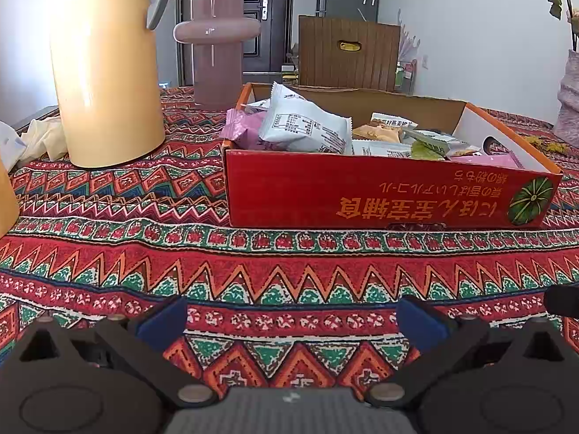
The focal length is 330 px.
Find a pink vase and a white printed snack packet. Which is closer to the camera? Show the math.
Pink vase: pixel (217, 29), depth ≈ 45.5 cm
White printed snack packet: pixel (295, 124), depth ≈ 22.7 cm
Compare the depths: 22.7 < 45.5
Answer: white printed snack packet
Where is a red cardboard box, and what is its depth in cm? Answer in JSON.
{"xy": [275, 190], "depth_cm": 24.9}
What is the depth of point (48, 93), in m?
2.363
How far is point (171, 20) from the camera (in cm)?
270.4
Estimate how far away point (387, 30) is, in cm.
109.2
